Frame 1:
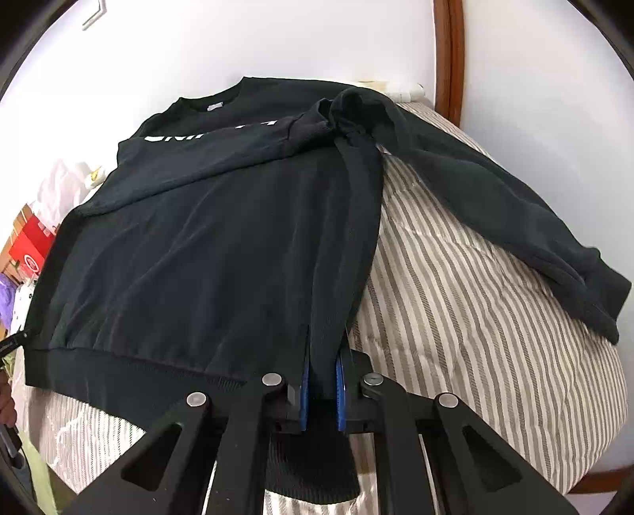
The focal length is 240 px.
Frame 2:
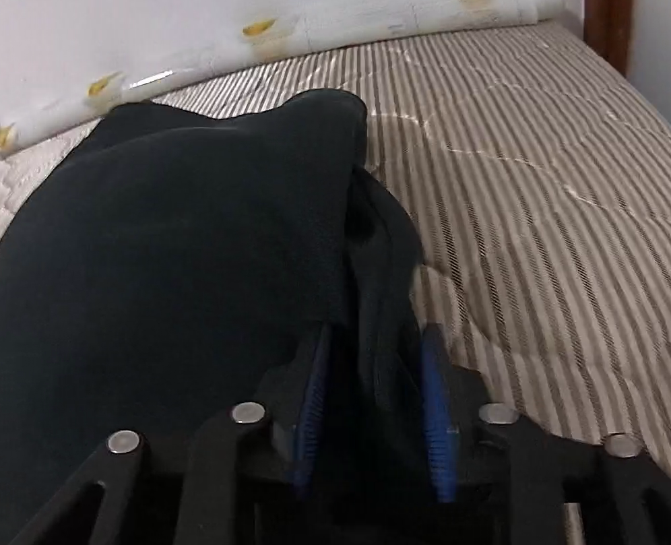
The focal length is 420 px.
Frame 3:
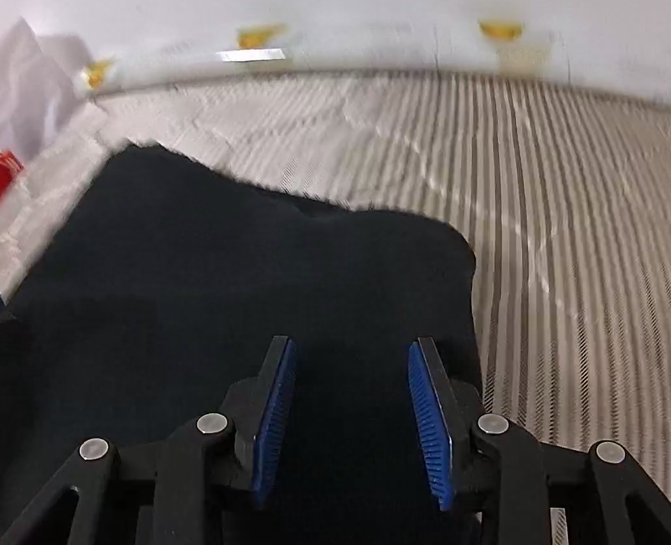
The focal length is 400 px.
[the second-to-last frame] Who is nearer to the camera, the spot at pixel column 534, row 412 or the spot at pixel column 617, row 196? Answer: spot at pixel column 534, row 412
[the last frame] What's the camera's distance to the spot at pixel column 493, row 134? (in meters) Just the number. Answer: 0.279
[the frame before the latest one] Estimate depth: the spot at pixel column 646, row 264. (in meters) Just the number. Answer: 0.181
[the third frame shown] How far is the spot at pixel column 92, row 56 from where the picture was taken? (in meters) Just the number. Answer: 0.453
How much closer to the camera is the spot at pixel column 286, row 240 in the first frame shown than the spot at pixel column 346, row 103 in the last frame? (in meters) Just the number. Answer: 0.133
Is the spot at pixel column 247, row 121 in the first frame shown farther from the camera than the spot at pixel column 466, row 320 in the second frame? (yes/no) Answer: Yes.
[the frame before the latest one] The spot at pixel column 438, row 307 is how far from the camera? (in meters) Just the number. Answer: 0.203
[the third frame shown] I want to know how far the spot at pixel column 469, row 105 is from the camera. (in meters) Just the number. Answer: 0.305
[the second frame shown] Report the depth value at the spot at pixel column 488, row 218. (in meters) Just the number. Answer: 0.230
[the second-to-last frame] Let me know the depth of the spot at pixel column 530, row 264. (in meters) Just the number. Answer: 0.203
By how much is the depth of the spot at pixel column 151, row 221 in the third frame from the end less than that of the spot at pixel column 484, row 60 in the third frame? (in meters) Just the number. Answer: 0.056
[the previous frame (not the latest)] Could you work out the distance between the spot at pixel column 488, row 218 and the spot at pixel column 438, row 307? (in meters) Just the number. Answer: 0.068
